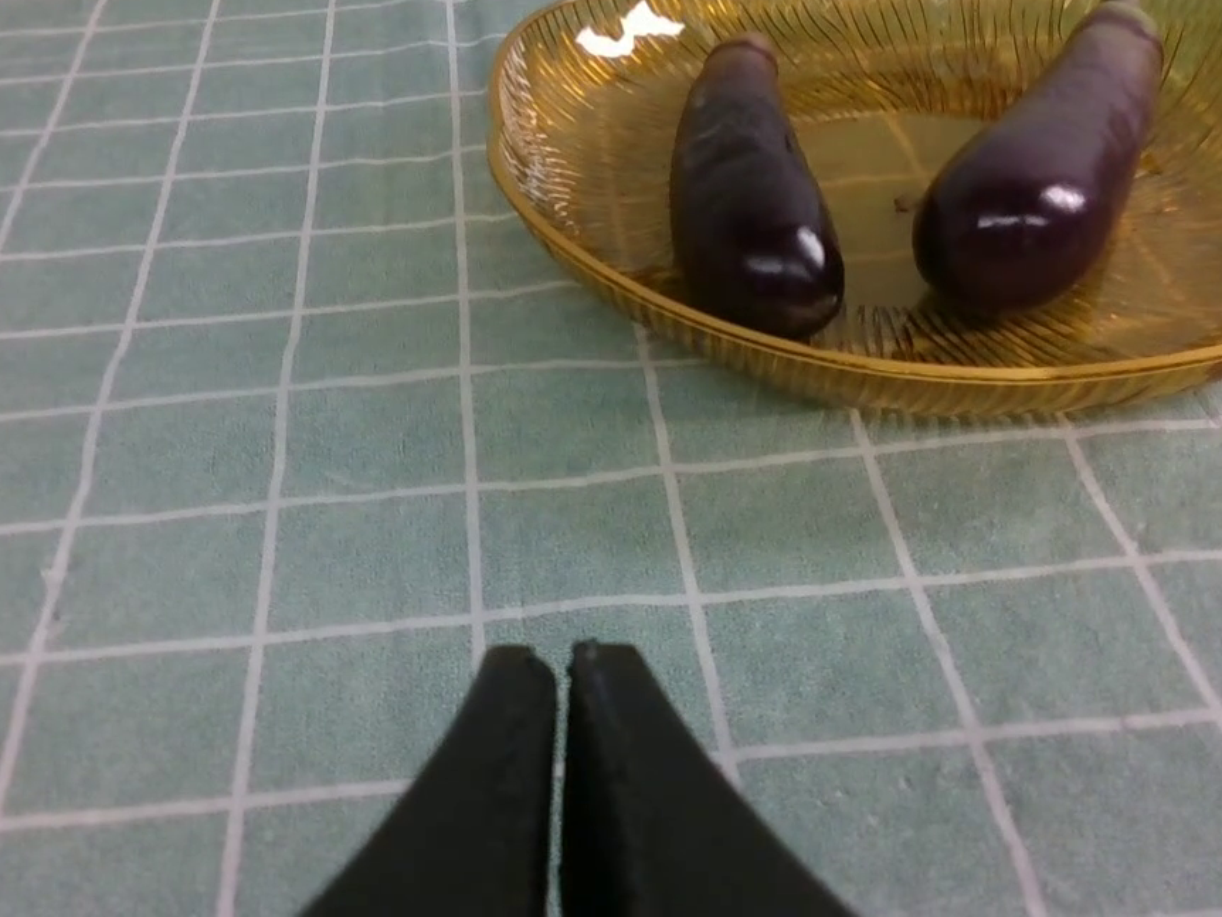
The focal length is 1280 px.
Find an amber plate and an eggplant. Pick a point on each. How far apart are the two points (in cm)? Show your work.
Amber plate: pixel (920, 7), depth ≈ 42.6 cm
Eggplant: pixel (1021, 206), depth ≈ 30.2 cm
Difference across the image ≈ 8.8 cm
Depth difference = 42.6 - 30.2 = 12.4 cm
Distance = √(difference across the image² + depth difference²) = √(8.8² + 12.4²) = 15.2 cm
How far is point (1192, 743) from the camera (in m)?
0.243
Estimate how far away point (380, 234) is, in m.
0.388
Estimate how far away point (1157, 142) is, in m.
0.393
